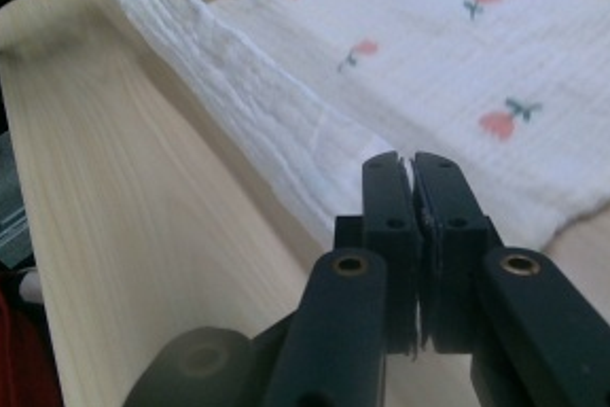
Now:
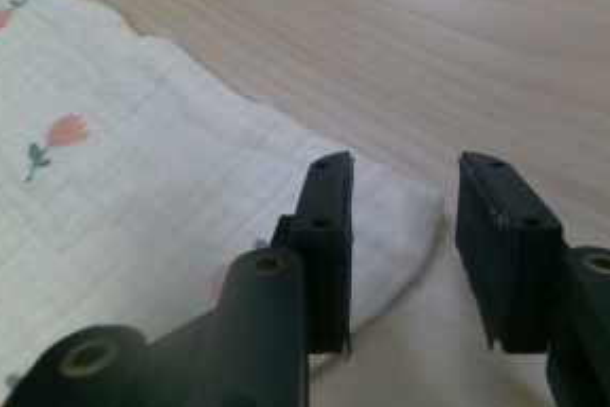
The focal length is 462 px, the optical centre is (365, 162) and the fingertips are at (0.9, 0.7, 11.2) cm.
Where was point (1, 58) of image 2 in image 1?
out of view
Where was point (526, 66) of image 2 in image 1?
out of view
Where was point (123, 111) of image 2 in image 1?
out of view
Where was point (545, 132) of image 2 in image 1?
out of view
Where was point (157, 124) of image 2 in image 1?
out of view
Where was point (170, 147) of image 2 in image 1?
[568, 2]
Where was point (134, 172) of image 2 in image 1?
[547, 15]
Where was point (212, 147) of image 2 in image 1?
[601, 2]
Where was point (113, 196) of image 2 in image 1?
[536, 25]
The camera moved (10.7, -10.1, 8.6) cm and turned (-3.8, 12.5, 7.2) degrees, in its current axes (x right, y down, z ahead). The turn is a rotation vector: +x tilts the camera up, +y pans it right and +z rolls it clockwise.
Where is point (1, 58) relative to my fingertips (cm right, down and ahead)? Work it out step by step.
In image 1: out of view, so can't triangulate
Depth ≈ 20.4 cm
Right of the camera ≈ -16.3 cm
Down from the camera ≈ -4.7 cm
Offset = (right, down, depth) − fingertips = (-16.3, -4.7, 20.4) − (0.9, 0.7, 11.2) = (-17.2, -5.4, 9.2) cm
Is that point where the fingertips would close? no
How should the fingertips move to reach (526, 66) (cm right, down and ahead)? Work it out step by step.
In image 1: out of view, so can't triangulate
Depth ≈ 15.0 cm
Right of the camera = (x − centre x) × depth / focal length = (526 − 365) × 15.0 / 462 = 5.2 cm
Down from the camera = (y − centre y) × depth / focal length = (66 − 162) × 15.0 / 462 = -3.1 cm
Offset = (right, down, depth) − fingertips = (5.2, -3.1, 15.0) − (0.9, 0.7, 11.2) = (4.3, -3.8, 3.8) cm
Is that point where the fingertips would close? no
